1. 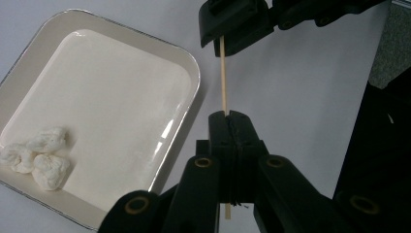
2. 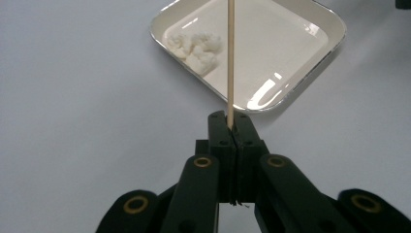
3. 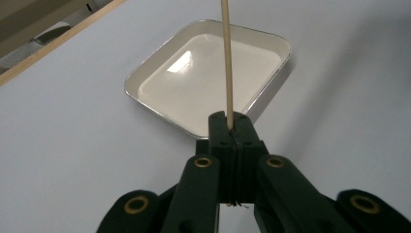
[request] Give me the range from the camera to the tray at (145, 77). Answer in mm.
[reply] 263 millimeters
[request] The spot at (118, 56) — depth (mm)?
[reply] 314 millimeters
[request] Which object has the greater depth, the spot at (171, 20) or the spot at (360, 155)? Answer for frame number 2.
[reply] The spot at (171, 20)
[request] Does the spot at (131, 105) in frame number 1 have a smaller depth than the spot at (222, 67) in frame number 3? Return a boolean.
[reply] True
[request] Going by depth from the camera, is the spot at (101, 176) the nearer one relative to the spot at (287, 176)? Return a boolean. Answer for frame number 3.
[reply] False
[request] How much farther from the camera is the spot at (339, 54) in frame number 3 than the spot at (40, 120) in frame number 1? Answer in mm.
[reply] 43 millimeters
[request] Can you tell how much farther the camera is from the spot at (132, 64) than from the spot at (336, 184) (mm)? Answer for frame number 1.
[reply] 27 millimeters
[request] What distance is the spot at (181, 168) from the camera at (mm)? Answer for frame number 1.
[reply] 170 millimeters
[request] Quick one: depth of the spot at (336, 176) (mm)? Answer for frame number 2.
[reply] 156 millimeters
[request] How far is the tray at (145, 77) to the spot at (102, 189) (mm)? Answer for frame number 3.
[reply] 138 millimeters
